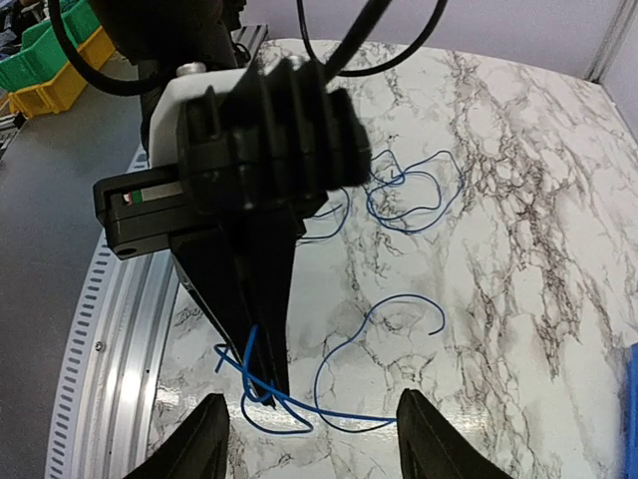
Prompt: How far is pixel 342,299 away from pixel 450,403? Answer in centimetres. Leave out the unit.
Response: 14.0

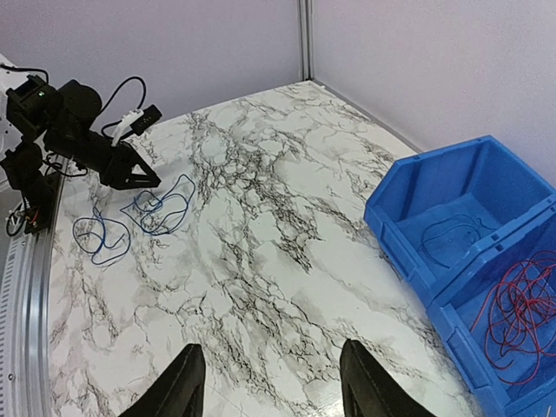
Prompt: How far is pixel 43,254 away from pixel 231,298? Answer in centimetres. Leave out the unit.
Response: 37.1

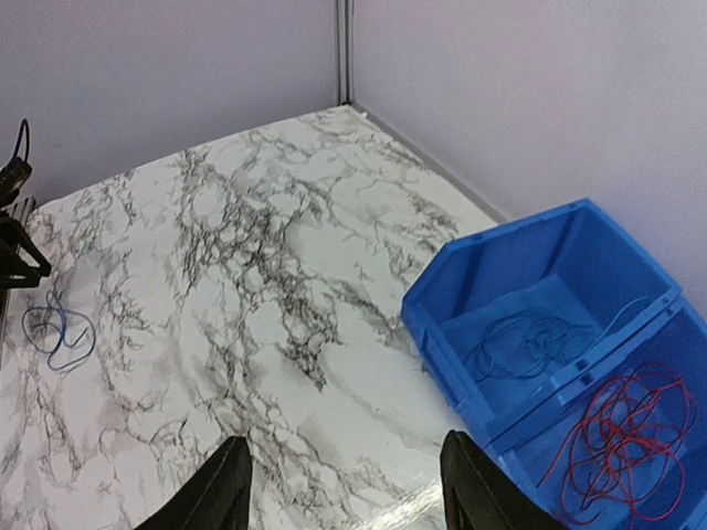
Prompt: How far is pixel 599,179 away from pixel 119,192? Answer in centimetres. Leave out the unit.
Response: 71.7

